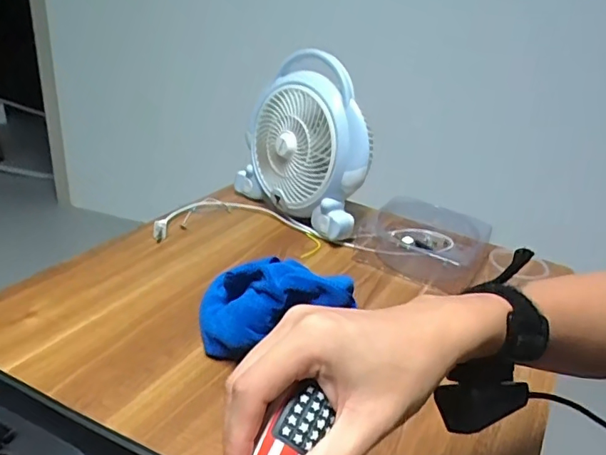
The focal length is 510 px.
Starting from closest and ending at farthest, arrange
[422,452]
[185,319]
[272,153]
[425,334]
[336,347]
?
1. [336,347]
2. [425,334]
3. [422,452]
4. [185,319]
5. [272,153]

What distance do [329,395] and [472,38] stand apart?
345 millimetres

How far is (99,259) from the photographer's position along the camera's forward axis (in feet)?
2.360

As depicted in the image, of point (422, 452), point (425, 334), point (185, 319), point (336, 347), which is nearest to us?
point (336, 347)

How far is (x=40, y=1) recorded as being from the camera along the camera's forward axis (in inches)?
94.75

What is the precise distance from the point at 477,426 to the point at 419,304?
0.096 m

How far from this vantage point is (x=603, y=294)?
0.368m

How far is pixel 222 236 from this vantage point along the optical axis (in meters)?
0.790

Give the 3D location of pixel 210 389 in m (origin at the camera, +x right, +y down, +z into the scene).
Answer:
(-0.091, 0.159, 0.506)

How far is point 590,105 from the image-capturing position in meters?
0.595

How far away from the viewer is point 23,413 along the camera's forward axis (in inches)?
16.40

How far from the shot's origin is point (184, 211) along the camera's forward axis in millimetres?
871

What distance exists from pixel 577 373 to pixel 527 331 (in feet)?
0.330

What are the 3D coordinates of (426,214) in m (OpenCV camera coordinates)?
(0.208, -0.022, 0.863)

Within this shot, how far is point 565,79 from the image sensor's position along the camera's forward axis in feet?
1.785

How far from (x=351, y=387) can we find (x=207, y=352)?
0.314 meters

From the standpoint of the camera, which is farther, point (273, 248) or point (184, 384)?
point (273, 248)

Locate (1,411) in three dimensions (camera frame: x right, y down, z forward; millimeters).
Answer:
(-245, 150, 418)

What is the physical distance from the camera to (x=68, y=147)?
261.0 centimetres

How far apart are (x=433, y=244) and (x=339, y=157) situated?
0.686 ft

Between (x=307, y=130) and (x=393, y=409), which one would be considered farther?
(x=307, y=130)

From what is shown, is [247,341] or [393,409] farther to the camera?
[247,341]

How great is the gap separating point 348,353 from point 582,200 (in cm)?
70.8
